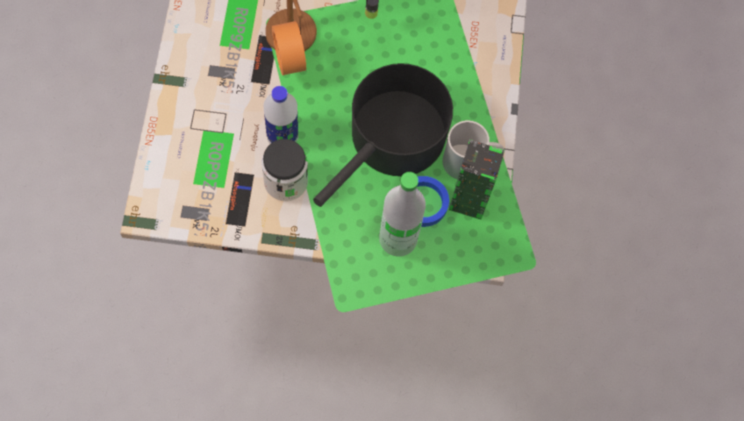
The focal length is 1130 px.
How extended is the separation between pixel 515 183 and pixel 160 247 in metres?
0.94

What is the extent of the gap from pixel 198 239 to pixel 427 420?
85.4cm

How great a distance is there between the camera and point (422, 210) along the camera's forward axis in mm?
2059

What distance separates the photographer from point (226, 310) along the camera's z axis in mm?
2845

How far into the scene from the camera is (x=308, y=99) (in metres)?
2.35

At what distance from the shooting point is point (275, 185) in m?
2.19

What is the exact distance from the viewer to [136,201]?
2250mm

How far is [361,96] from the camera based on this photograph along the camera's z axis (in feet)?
7.49

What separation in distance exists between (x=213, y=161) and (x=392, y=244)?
0.41 m

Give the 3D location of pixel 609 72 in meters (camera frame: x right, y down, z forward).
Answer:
(0.657, -0.383, 3.136)

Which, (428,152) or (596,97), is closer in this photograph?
(428,152)

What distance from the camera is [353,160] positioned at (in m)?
2.17

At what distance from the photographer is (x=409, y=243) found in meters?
2.17

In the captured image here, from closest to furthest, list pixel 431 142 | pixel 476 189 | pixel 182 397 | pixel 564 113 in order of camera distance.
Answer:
pixel 476 189, pixel 431 142, pixel 182 397, pixel 564 113

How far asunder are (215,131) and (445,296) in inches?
33.60

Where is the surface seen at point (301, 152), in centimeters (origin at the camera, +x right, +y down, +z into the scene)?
(-13.5, -11.2, 217.2)

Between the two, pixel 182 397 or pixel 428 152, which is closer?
pixel 428 152
